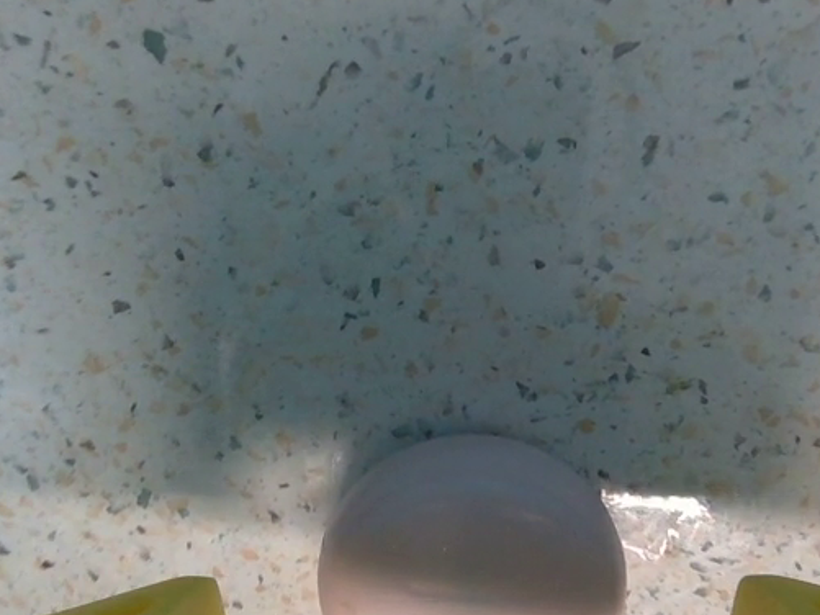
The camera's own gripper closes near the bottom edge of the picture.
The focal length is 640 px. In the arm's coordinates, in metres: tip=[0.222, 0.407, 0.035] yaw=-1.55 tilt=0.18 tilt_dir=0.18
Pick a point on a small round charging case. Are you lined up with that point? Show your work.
Small round charging case: pixel (473, 570)
Going straight down, the gripper lands at: (477, 597)
Offset right in the image: about -0.001 m
Offset up in the image: about 0.005 m
Image right, in the arm's axes = (cos(yaw), sin(yaw)) = (cos(-1.55), sin(-1.55)) = (0.021, -1.000)
Image up, in the arm's axes = (-sin(yaw), cos(yaw)) = (1.000, 0.021)
Move = offset right * image right + offset up * image up = -0.001 * (0.021, -1.000) + 0.005 * (1.000, 0.021) = (0.005, 0.001) m
New position = tip + move = (0.222, 0.407) + (0.005, 0.001) = (0.227, 0.408) m
Length of the move = sqrt(0.005^2 + 0.001^2) = 0.005 m
Lined up (within 0.02 m)? 0.005 < 0.02, so yes
